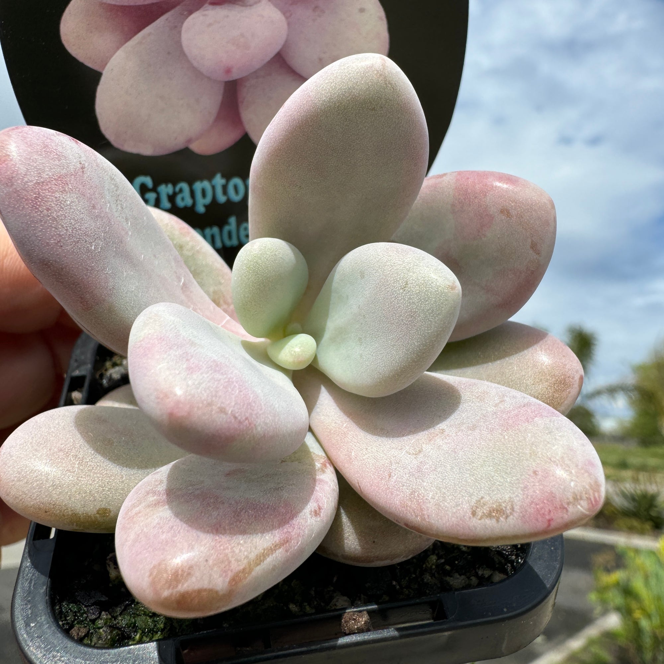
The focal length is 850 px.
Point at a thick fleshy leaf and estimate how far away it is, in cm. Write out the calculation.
Location: (458, 458)
Edges: (312, 418), (601, 495)
Size in the image = √((601 − 312)² + (495 − 418)²) = 299 px
Actual size ≈ 3.6 cm
Distance = focal length × actual size ÷ size in the image = 850 × 3.6 ÷ 299 = 10.2 cm
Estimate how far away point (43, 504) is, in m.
0.104
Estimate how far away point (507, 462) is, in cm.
10.0
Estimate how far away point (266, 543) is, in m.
0.095
